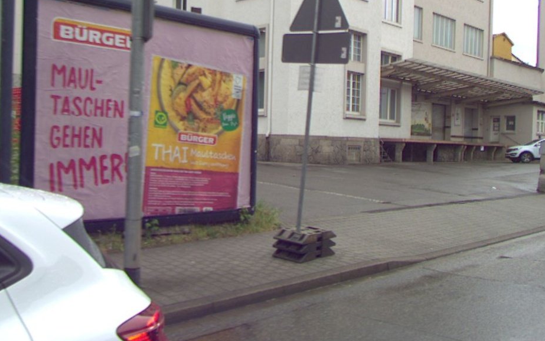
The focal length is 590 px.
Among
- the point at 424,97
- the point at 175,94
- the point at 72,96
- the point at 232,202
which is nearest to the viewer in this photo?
the point at 72,96

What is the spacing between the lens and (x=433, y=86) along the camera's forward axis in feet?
128

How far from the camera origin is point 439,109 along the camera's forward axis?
42.2 metres

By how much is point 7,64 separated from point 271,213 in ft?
16.4

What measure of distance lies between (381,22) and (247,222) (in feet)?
72.6

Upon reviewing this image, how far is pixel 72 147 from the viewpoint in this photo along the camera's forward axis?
6738mm

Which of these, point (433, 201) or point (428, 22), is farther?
point (428, 22)

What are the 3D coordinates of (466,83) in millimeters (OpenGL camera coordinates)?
(11992, 5330, -38380)

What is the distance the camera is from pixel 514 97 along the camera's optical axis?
45.6 m

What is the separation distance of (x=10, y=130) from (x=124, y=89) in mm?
1648

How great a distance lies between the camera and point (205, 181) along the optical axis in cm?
837

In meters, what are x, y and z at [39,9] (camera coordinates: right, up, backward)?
(-2.65, 1.76, -6.35)

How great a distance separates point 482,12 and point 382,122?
18202 mm

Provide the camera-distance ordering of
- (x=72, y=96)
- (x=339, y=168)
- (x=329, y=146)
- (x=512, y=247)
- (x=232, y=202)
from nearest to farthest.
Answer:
(x=72, y=96)
(x=232, y=202)
(x=512, y=247)
(x=339, y=168)
(x=329, y=146)

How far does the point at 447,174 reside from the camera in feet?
74.9

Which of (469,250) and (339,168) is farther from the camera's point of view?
(339,168)

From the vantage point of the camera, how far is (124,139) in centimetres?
732

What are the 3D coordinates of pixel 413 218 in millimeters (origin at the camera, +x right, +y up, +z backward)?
(2592, -856, -11406)

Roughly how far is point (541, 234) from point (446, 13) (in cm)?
3383

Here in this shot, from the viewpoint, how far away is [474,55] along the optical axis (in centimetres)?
4497

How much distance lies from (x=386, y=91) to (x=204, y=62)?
27.5 meters

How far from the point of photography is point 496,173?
24568 mm

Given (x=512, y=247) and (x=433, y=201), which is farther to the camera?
(x=433, y=201)
